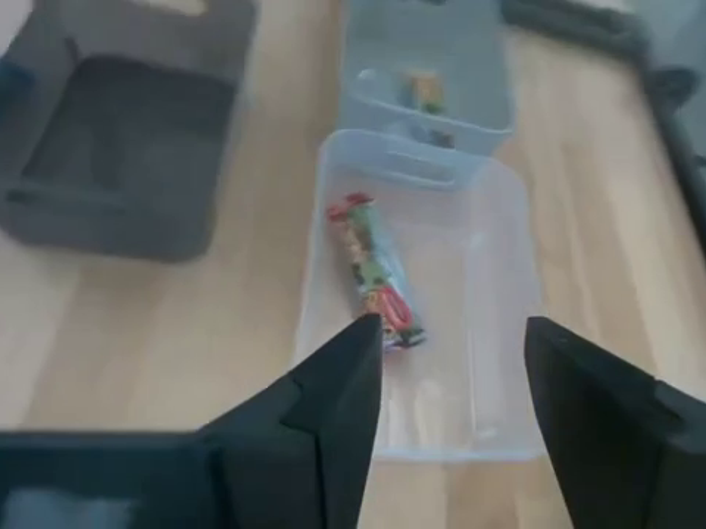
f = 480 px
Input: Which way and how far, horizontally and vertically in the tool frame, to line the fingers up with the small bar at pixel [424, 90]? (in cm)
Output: 0.4 cm to the right, 5.3 cm up
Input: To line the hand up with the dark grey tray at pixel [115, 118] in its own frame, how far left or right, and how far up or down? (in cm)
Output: 22.4 cm to the left, 3.5 cm up
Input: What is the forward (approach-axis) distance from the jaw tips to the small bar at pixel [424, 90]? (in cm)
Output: 38.1 cm
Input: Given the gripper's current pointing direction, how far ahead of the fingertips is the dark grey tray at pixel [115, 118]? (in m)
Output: 0.263 m
